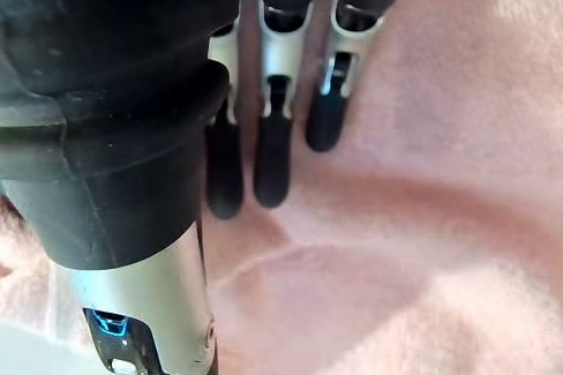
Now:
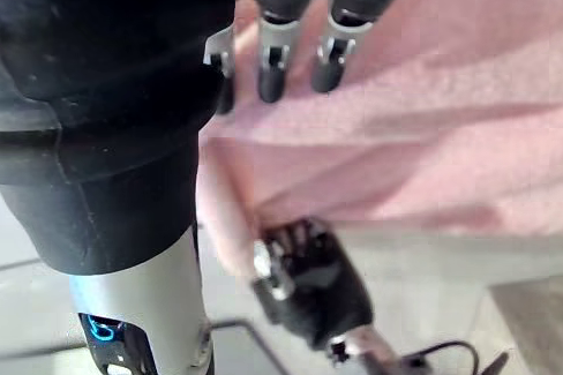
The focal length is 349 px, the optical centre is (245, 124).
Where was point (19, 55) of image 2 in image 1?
on the gripper
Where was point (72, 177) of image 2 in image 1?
on the gripper
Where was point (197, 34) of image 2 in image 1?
on the gripper
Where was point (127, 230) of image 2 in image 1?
on the gripper
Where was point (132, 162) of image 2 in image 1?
on the gripper
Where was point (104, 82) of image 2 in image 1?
on the gripper
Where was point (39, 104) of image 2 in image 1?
on the gripper
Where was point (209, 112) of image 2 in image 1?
on the gripper
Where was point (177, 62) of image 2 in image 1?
on the gripper
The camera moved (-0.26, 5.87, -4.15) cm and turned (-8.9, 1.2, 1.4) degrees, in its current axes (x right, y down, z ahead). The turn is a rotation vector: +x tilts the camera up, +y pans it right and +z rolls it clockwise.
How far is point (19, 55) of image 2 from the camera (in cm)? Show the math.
In image 1: it moves with the camera, so can't triangulate
Estimated depth: about 4.8 cm
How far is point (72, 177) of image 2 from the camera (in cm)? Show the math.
In image 1: it moves with the camera, so can't triangulate
Estimated depth: about 6.1 cm
